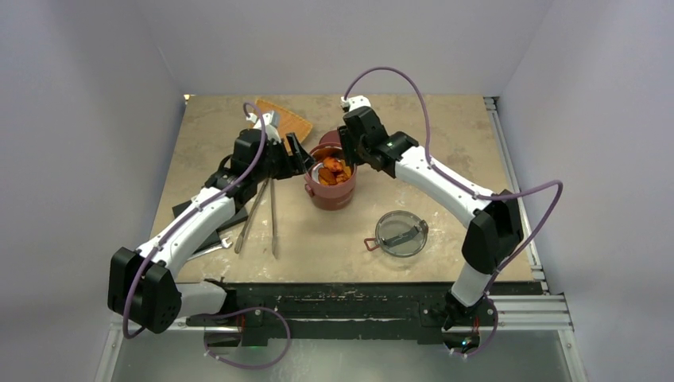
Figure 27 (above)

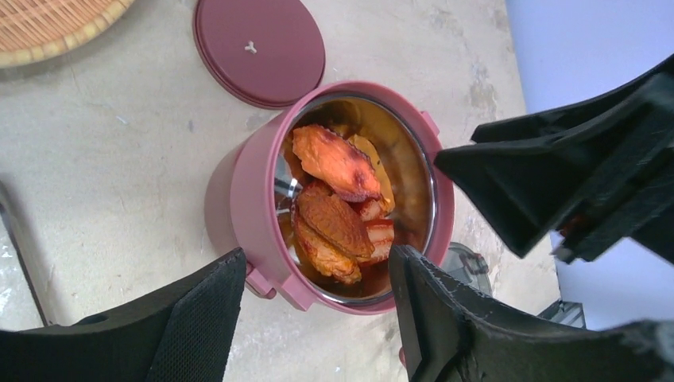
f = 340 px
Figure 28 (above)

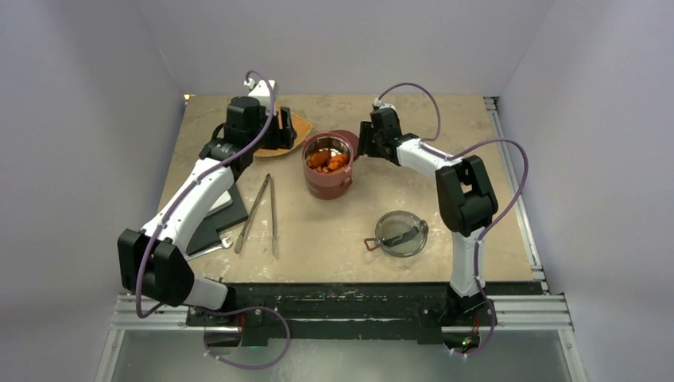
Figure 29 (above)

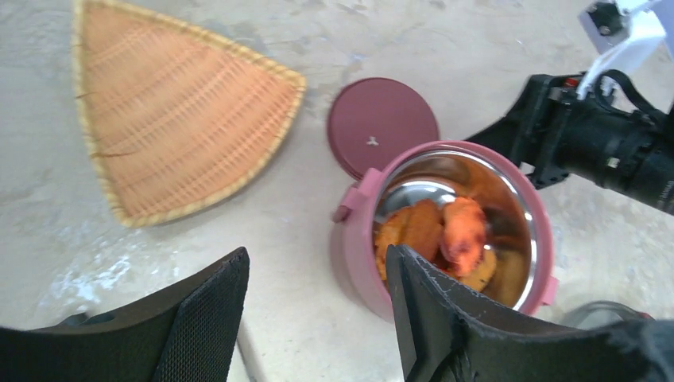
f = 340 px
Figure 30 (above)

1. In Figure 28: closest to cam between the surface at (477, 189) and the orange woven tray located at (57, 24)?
The surface at (477, 189).
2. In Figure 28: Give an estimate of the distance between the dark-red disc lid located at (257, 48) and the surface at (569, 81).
About 0.619 m.
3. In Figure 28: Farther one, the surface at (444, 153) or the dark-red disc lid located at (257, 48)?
The dark-red disc lid located at (257, 48).
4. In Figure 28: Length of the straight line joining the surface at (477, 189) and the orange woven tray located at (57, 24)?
About 0.318 m.
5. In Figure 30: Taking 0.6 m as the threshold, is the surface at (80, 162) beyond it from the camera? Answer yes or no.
No.
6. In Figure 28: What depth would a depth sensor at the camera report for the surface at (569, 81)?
About 0.661 m.
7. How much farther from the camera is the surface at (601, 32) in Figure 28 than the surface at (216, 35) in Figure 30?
0.244 m.
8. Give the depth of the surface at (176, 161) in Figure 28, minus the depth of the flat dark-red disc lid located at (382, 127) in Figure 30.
-0.114 m.
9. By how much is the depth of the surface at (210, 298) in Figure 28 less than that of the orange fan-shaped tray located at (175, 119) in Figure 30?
0.267 m.
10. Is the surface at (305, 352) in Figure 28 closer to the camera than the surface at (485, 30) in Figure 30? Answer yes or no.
Yes.
